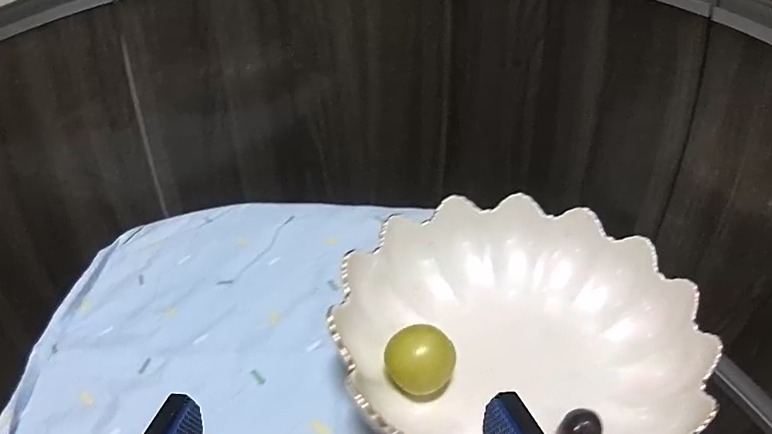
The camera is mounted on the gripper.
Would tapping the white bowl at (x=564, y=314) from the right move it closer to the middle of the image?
Yes
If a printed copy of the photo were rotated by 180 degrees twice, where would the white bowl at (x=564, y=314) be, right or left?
Right
